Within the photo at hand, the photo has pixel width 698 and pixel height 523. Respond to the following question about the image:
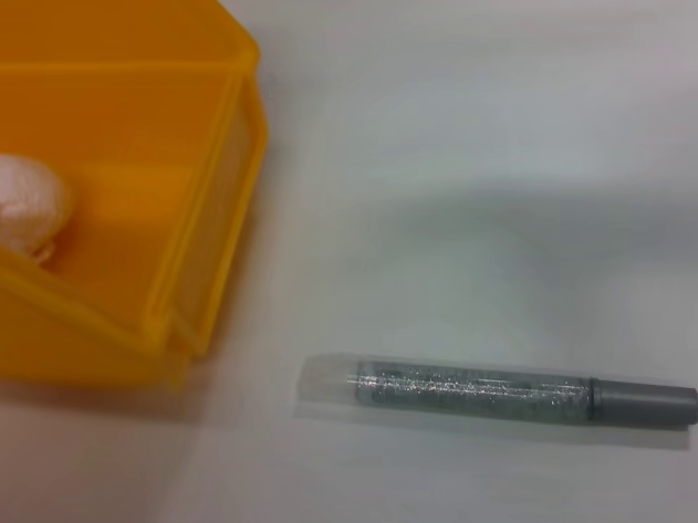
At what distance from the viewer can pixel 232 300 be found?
28.2 centimetres

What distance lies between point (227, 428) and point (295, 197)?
111 millimetres

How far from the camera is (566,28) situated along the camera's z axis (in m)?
0.349

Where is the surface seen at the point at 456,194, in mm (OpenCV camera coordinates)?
(47, -30, 298)

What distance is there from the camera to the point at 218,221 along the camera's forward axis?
0.818ft

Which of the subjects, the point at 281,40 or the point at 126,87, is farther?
the point at 281,40

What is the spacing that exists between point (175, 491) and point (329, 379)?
0.067 m

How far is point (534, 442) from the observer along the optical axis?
23.2 centimetres

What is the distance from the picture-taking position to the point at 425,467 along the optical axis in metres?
0.233

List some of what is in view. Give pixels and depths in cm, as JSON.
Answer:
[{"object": "glue", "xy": [497, 393], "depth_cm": 24.1}, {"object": "trash can", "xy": [204, 261], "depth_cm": 23.6}]

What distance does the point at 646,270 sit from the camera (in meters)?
0.265

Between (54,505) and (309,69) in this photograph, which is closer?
(54,505)

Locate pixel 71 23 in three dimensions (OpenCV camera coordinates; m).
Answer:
(-0.109, -0.094, 0.267)

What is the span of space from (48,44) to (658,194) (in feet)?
0.847

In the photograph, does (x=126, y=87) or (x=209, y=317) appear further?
(x=126, y=87)

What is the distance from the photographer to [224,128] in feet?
0.829

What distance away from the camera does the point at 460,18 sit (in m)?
0.365

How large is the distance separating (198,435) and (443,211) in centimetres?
13.7
